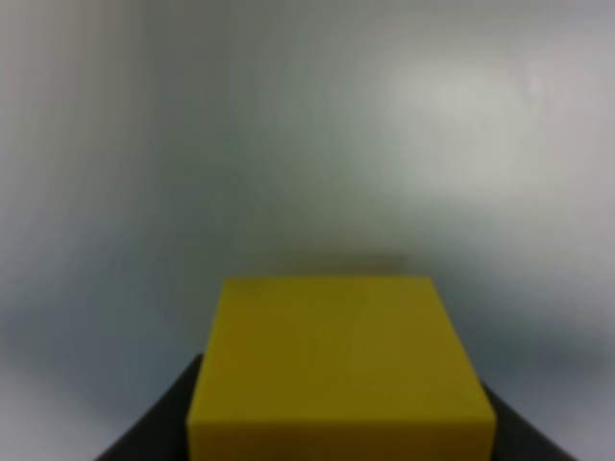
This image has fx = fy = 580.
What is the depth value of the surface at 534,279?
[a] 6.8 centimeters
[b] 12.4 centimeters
[b]
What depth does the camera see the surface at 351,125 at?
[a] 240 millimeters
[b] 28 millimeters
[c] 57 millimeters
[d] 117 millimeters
[d]
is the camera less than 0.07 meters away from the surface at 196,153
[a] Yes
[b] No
[b]
